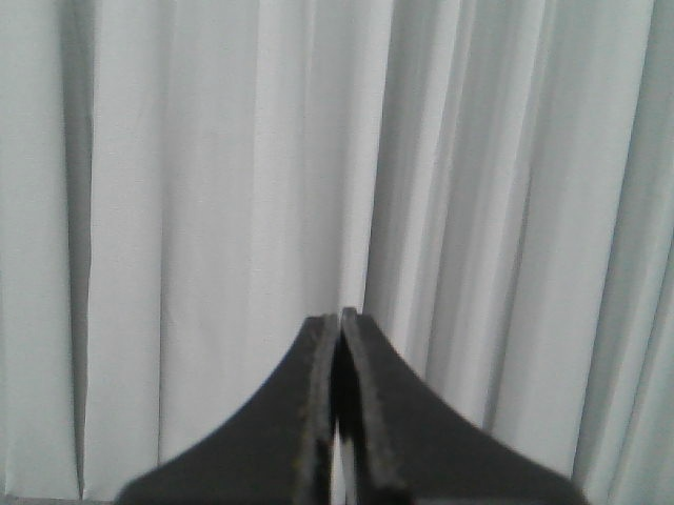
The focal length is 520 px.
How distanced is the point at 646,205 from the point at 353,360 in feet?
2.352

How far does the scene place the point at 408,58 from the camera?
0.638 meters

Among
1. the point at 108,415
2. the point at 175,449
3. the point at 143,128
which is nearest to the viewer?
the point at 143,128

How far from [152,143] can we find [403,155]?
0.992 feet

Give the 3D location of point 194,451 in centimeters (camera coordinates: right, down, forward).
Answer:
(-1.8, 2.7, 6.4)

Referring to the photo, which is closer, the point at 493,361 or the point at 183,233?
the point at 183,233

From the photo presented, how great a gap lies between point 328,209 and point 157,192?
0.204 metres

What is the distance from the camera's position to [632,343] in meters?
0.693

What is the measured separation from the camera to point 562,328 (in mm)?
685

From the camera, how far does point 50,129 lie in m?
0.567

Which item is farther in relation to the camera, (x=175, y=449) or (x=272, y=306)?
(x=175, y=449)

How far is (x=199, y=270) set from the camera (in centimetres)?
64.2

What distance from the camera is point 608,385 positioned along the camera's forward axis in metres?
0.709

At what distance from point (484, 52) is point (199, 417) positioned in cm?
57.5

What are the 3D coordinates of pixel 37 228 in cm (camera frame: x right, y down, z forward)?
(-33.1, 0.0, 57.5)

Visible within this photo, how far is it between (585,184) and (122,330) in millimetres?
593

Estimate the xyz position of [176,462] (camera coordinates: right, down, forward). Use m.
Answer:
(-0.019, 0.028, 0.062)

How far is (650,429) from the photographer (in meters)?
0.728

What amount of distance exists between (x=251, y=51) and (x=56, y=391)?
0.453 metres

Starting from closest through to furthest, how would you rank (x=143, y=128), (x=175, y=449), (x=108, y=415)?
(x=143, y=128), (x=108, y=415), (x=175, y=449)

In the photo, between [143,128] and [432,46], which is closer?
[143,128]

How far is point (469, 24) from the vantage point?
61.3 cm

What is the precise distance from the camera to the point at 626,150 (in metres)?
0.646
